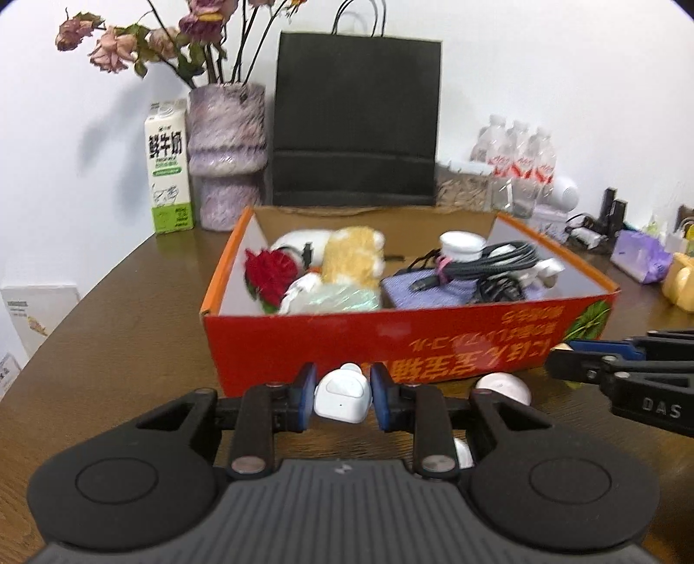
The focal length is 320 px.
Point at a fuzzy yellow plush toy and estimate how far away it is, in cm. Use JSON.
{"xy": [352, 259], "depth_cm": 28.4}
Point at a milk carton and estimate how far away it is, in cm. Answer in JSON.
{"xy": [165, 124], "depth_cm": 42.3}
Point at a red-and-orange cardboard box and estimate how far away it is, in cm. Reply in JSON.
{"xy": [423, 345], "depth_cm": 18.9}
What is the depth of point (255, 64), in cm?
47.3
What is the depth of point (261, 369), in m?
0.182
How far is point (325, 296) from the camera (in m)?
0.229
